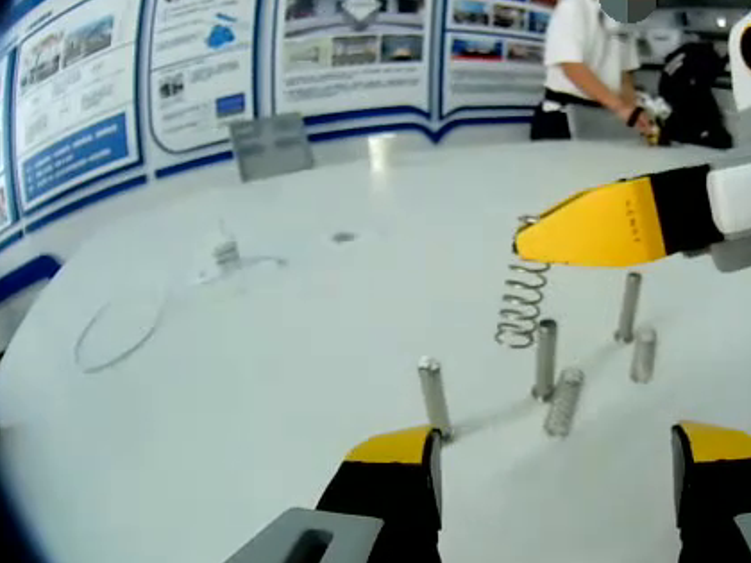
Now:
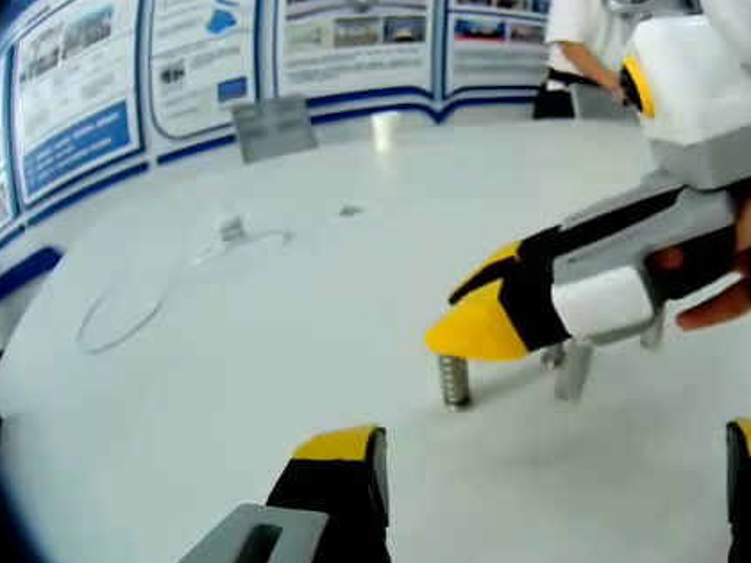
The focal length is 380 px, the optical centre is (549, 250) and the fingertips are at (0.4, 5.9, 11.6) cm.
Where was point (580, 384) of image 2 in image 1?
[568, 418]
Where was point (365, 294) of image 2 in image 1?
[360, 322]
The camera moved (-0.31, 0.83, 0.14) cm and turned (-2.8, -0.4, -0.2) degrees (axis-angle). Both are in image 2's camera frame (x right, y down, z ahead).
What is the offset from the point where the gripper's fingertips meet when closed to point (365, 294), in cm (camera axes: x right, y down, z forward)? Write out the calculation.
Match in image 1: (360, 322)
Lens distortion: too large to triangulate
Depth by eye ~ 29.7 cm
Right of the camera ~ -15.8 cm
Down from the camera ~ 3.7 cm
From the fingertips = (right, down, depth) - fingertips = (-15.8, 3.7, 29.7) - (0.4, 5.9, 11.6) = (-16.2, -2.2, 18.1) cm
Between the fingers? no
